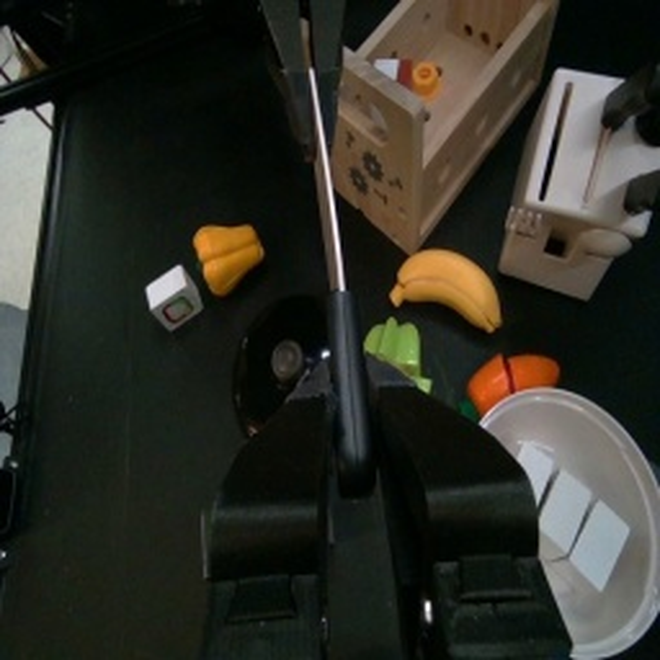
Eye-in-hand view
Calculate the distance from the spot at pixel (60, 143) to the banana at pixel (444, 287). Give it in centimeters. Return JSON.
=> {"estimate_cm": 57.7}
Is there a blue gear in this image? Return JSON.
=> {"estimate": false}
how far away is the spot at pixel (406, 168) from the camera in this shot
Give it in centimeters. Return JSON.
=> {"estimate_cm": 33.2}
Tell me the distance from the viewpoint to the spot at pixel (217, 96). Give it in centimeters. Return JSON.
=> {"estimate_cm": 56.0}
